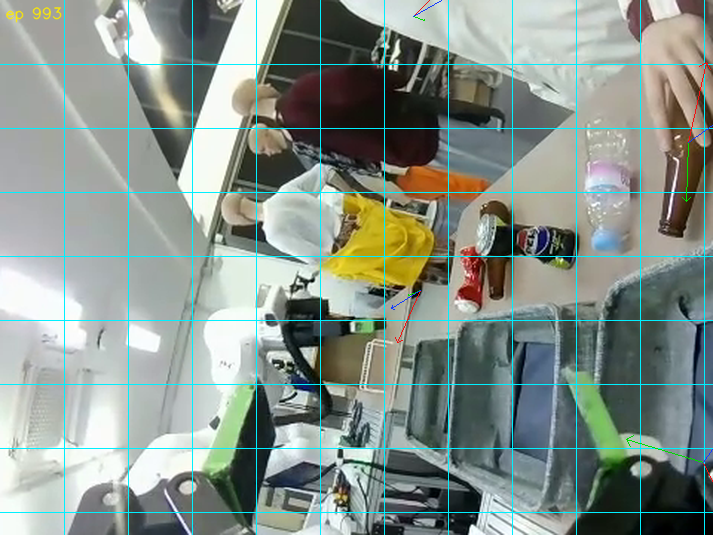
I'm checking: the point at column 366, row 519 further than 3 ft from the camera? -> yes
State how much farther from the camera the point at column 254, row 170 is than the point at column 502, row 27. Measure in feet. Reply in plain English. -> The distance from the camera to the point at column 254, row 170 minus the distance to the point at column 502, row 27 comes out to 15.9 ft.
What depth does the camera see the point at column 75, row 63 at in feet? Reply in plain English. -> The distance between the lens and the point at column 75, row 63 is 7.7 ft.
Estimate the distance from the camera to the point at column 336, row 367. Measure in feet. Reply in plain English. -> The point at column 336, row 367 lies at roughly 9.3 ft from the camera.
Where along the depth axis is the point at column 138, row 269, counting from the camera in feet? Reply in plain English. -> The estimated depth of the point at column 138, row 269 from the camera is 12.8 ft.
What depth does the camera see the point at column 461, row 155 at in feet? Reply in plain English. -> In camera coordinates, the point at column 461, row 155 has a depth of 7.2 ft.
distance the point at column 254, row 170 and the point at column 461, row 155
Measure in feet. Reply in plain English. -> As the crow flies, the point at column 254, row 170 to the point at column 461, row 155 is 12.2 ft.
